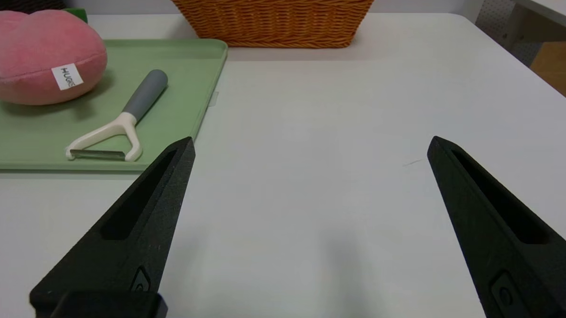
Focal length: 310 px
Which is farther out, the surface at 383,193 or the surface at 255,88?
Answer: The surface at 255,88.
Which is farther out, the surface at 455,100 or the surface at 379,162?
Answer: The surface at 455,100.
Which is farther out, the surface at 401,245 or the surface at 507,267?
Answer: The surface at 401,245.
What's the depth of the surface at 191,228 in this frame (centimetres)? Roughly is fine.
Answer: 22 cm.
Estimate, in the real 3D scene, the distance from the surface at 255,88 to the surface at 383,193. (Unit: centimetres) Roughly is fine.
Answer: 20 cm.
